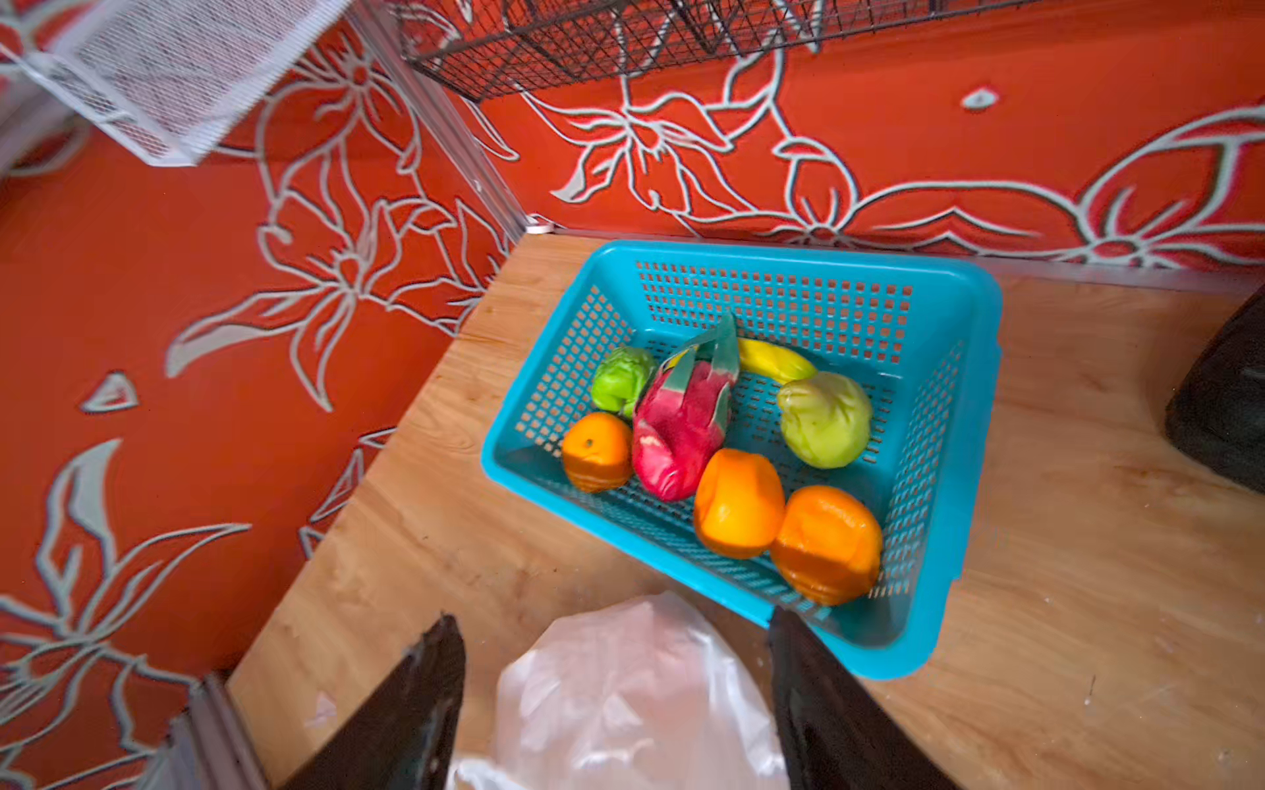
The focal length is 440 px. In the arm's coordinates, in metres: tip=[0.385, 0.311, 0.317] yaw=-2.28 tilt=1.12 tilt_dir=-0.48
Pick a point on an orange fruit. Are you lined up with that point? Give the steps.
Orange fruit: at (827, 547)
Going straight down, the gripper lands at: (790, 684)
Gap right in the image: about 0.047 m
Gap up in the image: about 0.072 m
Image right, in the arm's axes = (cos(yaw), sin(yaw)) = (cos(-2.28), sin(-2.28)) = (-0.651, -0.759)
Image up, in the arm's axes = (-sin(yaw), cos(yaw)) = (0.759, -0.651)
Move = gap right * image right + gap up * image up = 0.047 * (-0.651, -0.759) + 0.072 * (0.759, -0.651) = (0.024, -0.083) m
Target = tip + move = (0.385, 0.311) + (0.024, -0.083) = (0.409, 0.228) m
Distance to move = sqrt(0.024^2 + (-0.083)^2) = 0.086 m
Lined up (within 0.02 m)? 0.086 >= 0.02, so no
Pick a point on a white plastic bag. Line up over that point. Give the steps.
White plastic bag: at (630, 706)
Going straight down, the gripper lands at: (790, 684)
Gap right in the image: about -0.080 m
Gap up in the image: about -0.011 m
Image right, in the arm's axes = (cos(yaw), sin(yaw)) = (cos(-2.28), sin(-2.28)) = (-0.651, -0.759)
Image up, in the arm's axes = (-sin(yaw), cos(yaw)) = (0.759, -0.651)
Move = gap right * image right + gap up * image up = -0.080 * (-0.651, -0.759) + (-0.011) * (0.759, -0.651) = (0.044, 0.068) m
Target = tip + move = (0.385, 0.311) + (0.044, 0.068) = (0.429, 0.379) m
Distance to move = sqrt(0.044^2 + 0.068^2) = 0.081 m
Already lined up (within 0.02 m)? 0.081 >= 0.02, so no
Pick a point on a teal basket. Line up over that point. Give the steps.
Teal basket: at (889, 319)
Going straight down, the gripper lands at: (790, 684)
Gap right in the image: about 0.136 m
Gap up in the image: about 0.229 m
Image right, in the arm's axes = (cos(yaw), sin(yaw)) = (cos(-2.28), sin(-2.28)) = (-0.651, -0.759)
Image up, in the arm's axes = (-sin(yaw), cos(yaw)) = (0.759, -0.651)
Move = gap right * image right + gap up * image up = 0.136 * (-0.651, -0.759) + 0.229 * (0.759, -0.651) = (0.085, -0.252) m
Target = tip + move = (0.385, 0.311) + (0.085, -0.252) = (0.470, 0.059) m
Distance to move = sqrt(0.085^2 + (-0.252)^2) = 0.266 m
Already lined up (within 0.02 m)? 0.266 >= 0.02, so no
